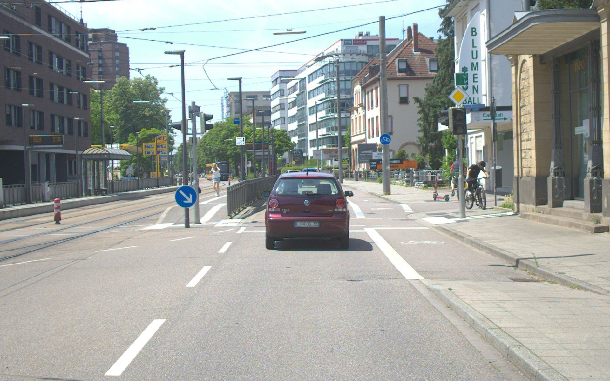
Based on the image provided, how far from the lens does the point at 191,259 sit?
17786mm

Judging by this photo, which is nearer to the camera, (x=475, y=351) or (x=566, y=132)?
(x=475, y=351)

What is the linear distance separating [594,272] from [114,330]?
23.8 ft

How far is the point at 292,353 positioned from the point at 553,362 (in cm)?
213

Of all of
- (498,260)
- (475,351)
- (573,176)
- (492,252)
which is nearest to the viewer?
(475,351)

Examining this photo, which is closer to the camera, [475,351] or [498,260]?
[475,351]

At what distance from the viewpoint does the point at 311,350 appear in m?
8.89

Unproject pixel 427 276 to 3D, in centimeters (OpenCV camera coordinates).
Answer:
(172, 123, 1498)

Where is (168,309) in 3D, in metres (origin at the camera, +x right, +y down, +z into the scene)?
(-1.40, 1.28, 11.35)

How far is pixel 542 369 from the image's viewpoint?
7732mm

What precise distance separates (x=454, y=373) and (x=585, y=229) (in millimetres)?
14705

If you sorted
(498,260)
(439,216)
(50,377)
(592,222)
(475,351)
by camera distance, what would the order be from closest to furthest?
(50,377) < (475,351) < (498,260) < (592,222) < (439,216)

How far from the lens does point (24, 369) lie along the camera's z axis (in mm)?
8203

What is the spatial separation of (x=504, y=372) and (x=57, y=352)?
11.9 feet

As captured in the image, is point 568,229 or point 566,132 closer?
point 568,229

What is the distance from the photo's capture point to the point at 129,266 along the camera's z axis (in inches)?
656

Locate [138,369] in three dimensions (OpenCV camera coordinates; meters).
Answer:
(-1.22, 1.34, 8.04)

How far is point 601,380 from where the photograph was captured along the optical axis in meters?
7.28

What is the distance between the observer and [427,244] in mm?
21238

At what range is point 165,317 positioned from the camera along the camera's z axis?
35.4 ft

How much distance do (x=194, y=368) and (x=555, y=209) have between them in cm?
1969

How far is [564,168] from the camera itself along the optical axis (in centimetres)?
2617

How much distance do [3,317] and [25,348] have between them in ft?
6.64
